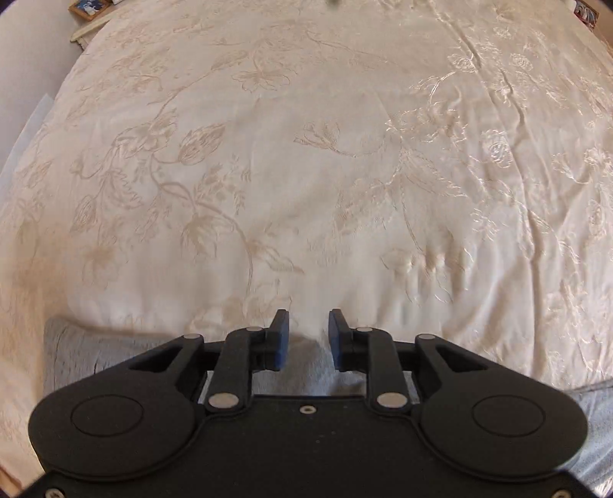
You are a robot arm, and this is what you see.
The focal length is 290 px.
Between the spot at 286,136 and the spot at 353,326, the object deeper in the scene is the spot at 286,136.
Between the spot at 437,369 and the spot at 150,262, the object deeper in the scene is the spot at 150,262.
Between the spot at 459,377 and the spot at 153,100, the object deeper in the scene is the spot at 153,100.
The z-distance from the camera to the spot at 105,295 is 24.3 cm.
A string stretched from the spot at 153,100 to the spot at 150,262 would measure 25.0 cm.
The straight-line distance between the spot at 286,136 and the spot at 353,326 is 20.1 cm.
